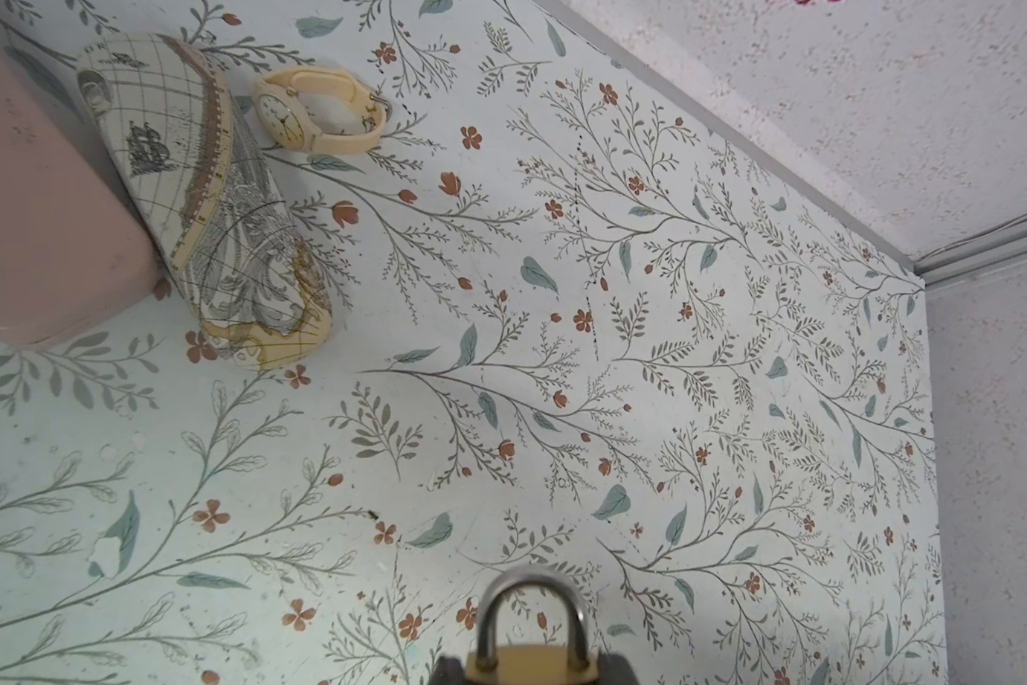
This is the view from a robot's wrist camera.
Prompt: In terms of distance to the camera, which is greater: the brass padlock or the cream wristwatch?
Response: cream wristwatch

Prompt: Any idea how wide the cream wristwatch is (centimetres)? Leave out the unit.
Response: 5.0

Prompt: What's the spatial distance between the brass padlock at (530, 684) and the cream wristwatch at (282, 114) (centimetres)? Leave out the unit.
Response: 29.9

